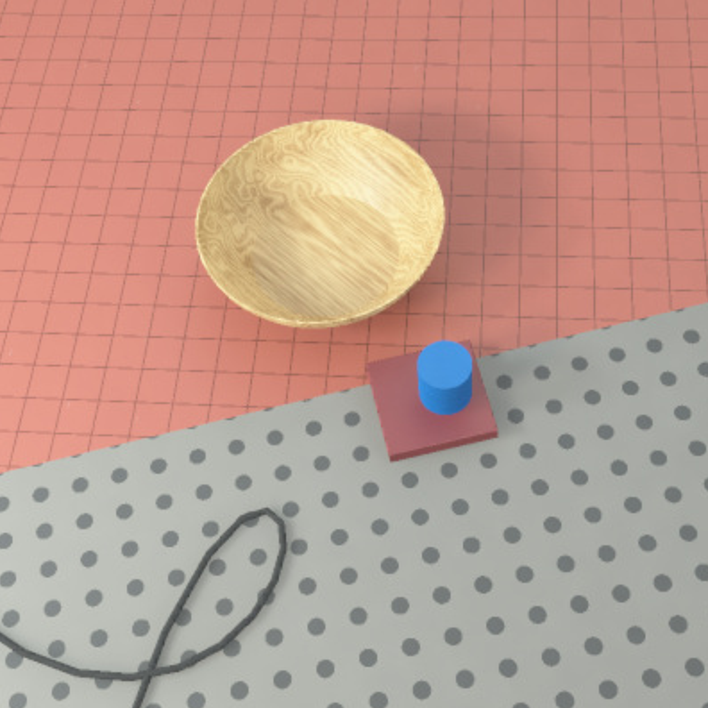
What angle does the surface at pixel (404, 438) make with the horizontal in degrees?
0°
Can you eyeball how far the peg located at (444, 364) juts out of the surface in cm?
3.0 centimeters
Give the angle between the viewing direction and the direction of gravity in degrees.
30°
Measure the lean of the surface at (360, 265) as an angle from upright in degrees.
90°
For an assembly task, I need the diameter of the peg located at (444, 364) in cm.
2.9 centimeters
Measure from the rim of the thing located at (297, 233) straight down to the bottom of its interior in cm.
3.8 centimeters
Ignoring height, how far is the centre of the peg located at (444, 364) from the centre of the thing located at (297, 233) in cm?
12.0 centimeters
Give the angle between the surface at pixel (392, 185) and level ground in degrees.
50°
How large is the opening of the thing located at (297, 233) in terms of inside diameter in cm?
14.1 centimeters
